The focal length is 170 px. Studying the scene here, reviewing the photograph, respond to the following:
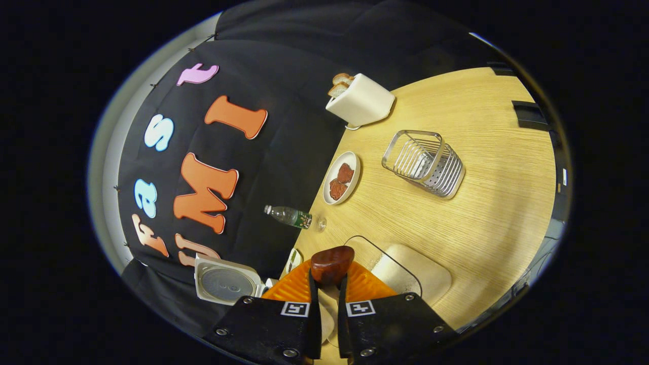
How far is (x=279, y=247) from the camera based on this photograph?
0.784 metres

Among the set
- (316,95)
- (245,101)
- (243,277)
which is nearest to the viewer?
(243,277)

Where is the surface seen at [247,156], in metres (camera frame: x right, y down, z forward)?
(-0.344, -0.152, 0.646)

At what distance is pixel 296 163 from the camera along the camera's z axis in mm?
727

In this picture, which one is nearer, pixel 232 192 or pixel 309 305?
pixel 309 305

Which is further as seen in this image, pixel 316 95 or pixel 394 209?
pixel 316 95

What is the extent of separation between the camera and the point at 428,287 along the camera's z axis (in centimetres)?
15.2

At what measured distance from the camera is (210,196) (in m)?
0.610

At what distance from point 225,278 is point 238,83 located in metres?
0.909

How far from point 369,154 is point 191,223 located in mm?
886

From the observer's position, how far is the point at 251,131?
62.5 centimetres

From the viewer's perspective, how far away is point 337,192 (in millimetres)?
552

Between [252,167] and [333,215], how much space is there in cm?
43.0

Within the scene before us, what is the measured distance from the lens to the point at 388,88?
0.663 m

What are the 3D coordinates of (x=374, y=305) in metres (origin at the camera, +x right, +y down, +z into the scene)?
(0.025, 0.069, 0.058)

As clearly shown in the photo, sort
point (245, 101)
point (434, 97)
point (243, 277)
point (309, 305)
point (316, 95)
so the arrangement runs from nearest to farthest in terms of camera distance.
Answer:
point (309, 305)
point (434, 97)
point (243, 277)
point (245, 101)
point (316, 95)

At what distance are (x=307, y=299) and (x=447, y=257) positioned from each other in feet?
0.719

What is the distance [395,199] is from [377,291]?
28.0 cm

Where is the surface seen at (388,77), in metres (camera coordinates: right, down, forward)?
(0.318, -0.625, 0.587)

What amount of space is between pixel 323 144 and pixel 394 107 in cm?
40.4

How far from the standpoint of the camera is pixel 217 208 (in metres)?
0.630

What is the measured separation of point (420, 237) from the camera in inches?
9.05

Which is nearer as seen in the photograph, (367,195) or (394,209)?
(394,209)
